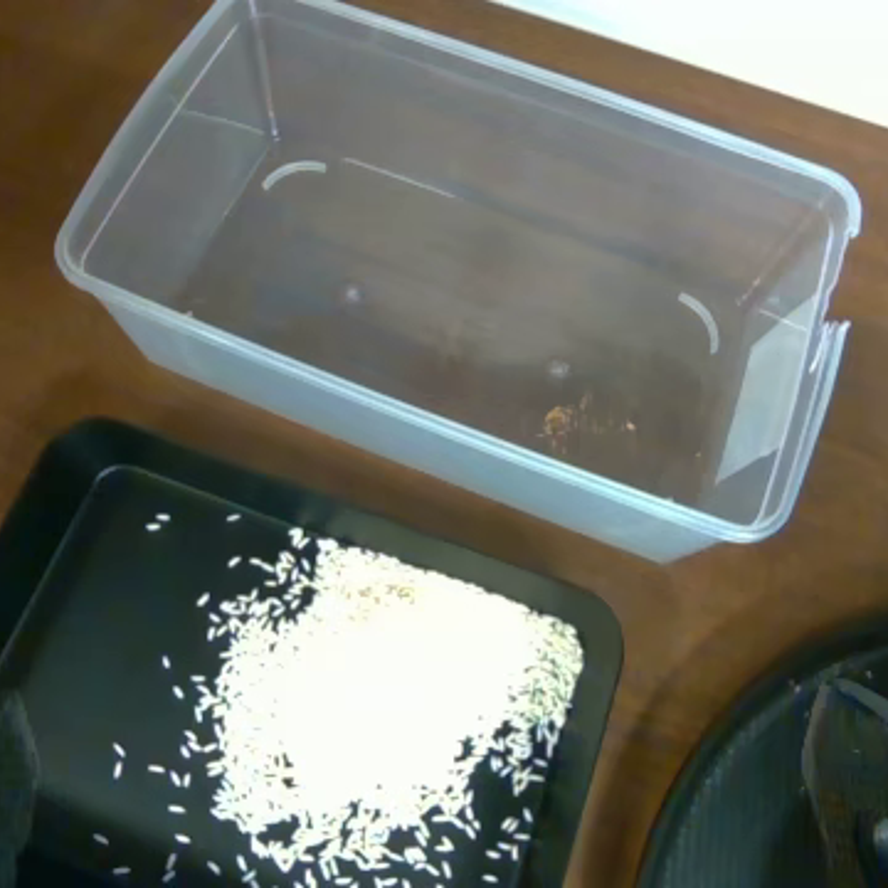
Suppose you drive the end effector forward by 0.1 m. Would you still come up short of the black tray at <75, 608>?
Yes

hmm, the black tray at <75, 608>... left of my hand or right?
left

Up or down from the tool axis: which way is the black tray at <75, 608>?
Down

